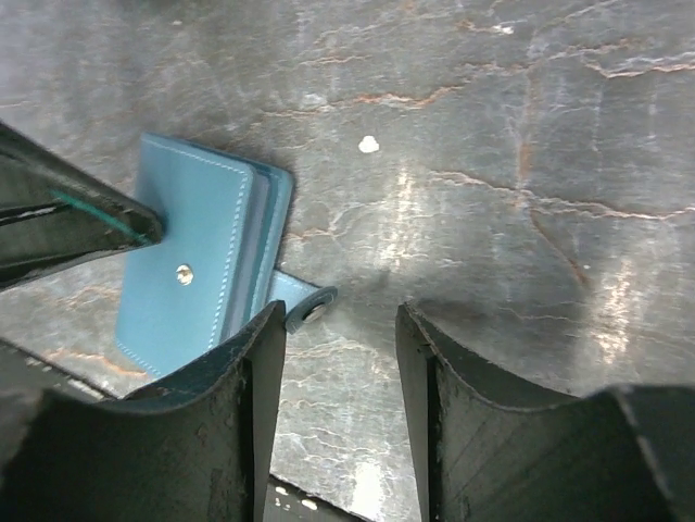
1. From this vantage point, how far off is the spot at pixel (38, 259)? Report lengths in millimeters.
Looks like 158 mm.
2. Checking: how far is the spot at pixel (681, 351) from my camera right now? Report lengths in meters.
It's about 0.120 m away.
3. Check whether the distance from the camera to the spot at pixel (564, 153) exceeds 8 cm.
yes
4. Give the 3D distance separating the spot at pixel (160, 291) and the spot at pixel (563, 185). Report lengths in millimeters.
That's roughly 165 mm.
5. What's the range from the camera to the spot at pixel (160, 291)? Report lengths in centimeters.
Somewhere near 18.9 cm.
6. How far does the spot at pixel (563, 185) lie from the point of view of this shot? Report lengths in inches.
Depth: 5.1 in.
